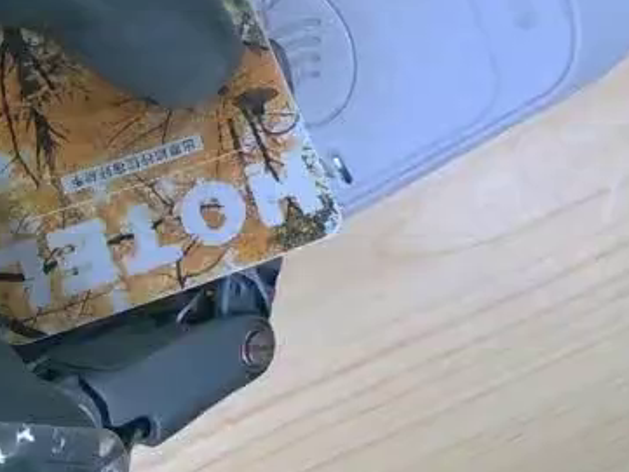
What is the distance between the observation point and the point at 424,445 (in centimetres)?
24.5

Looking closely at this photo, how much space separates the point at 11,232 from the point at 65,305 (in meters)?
0.01

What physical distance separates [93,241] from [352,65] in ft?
0.22

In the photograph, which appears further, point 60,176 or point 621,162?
point 621,162

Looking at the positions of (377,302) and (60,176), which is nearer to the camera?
(60,176)

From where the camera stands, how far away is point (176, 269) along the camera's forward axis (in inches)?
4.66

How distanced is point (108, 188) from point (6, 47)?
30 mm

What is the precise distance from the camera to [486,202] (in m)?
0.20

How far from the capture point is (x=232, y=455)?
0.23m

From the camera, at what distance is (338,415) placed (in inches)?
9.14

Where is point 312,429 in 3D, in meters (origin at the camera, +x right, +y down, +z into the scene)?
(-0.001, 0.058, 0.233)

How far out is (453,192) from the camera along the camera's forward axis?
20.0 centimetres

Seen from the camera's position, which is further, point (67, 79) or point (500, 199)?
point (500, 199)

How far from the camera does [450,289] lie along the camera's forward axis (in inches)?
8.49

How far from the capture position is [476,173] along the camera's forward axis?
7.80 inches

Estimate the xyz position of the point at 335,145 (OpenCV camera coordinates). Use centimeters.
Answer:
(0.4, -1.9, 16.1)

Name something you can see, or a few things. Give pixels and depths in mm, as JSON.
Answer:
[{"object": "card", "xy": [133, 188], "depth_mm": 118}]
